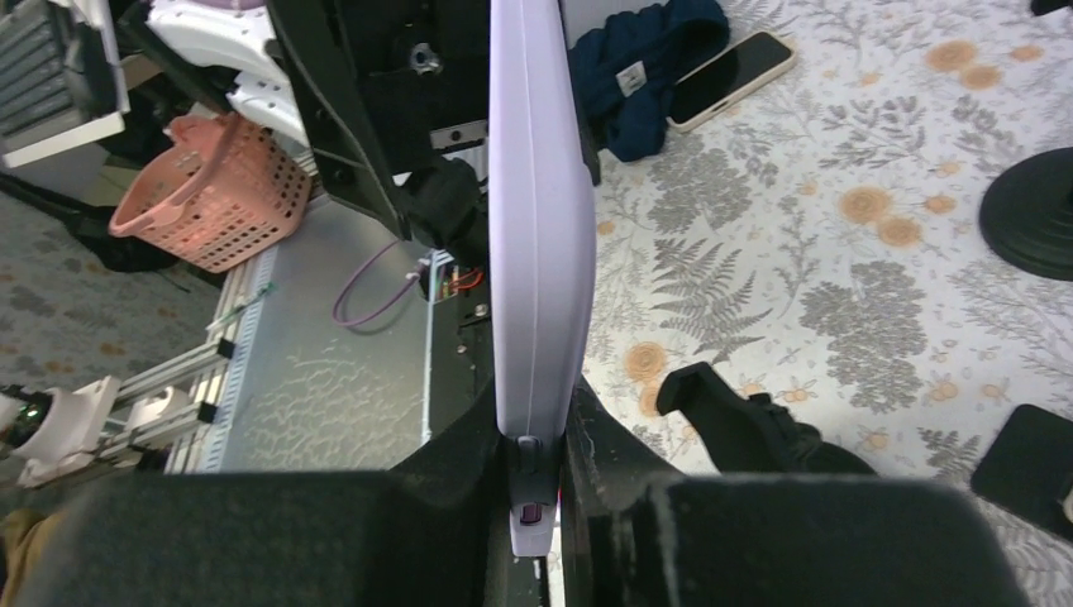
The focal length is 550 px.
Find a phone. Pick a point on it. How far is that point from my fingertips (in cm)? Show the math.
Where the fingertips would meet: pixel (538, 377), depth ≈ 14.9 cm
Phone: pixel (758, 60), depth ≈ 61.2 cm
Forward = object depth - fingertip depth = 61.2 - 14.9 = 46.3 cm
Right of the fingertips ≈ 24.5 cm
Down from the fingertips ≈ -30.0 cm
Total distance = sqrt(forward^2 + right^2 + down^2) = sqrt(46.3^2 + 24.5^2 + (-30.0)^2) = 60.4 cm
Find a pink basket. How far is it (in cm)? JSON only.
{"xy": [218, 196], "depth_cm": 83.9}
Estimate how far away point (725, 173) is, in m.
0.568
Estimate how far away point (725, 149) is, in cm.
58.5
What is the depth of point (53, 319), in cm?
178.0
